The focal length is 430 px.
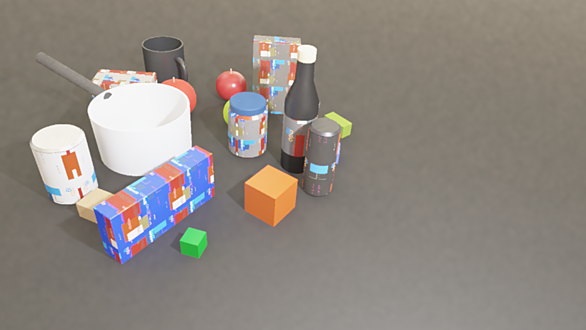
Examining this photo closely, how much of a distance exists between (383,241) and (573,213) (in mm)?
375

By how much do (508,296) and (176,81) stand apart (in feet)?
2.339

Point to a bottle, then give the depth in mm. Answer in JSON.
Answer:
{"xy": [299, 112], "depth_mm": 721}

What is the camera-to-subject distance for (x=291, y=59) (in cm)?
88.6

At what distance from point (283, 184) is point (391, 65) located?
68.7 cm

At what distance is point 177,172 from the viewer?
0.641 meters

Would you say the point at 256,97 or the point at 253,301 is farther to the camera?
the point at 256,97

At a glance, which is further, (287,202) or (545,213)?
(545,213)

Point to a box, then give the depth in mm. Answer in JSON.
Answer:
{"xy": [155, 203], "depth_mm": 619}

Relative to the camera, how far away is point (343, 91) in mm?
1072

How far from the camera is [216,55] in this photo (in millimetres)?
1184

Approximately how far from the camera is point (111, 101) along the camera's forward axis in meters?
0.818

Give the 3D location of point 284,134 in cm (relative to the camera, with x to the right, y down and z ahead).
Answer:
(-1.6, -5.5, 76.9)

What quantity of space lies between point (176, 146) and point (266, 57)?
0.266 m

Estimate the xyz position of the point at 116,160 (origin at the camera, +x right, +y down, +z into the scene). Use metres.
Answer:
(-0.304, -0.007, 0.749)

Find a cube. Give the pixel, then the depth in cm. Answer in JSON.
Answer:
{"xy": [193, 243], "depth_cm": 61.7}

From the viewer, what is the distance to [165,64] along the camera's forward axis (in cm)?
95.3

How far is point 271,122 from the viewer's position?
3.076 ft

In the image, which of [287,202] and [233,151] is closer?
[287,202]

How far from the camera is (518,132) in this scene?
38.55 inches

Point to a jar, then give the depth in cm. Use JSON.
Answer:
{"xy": [247, 124], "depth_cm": 77.6}
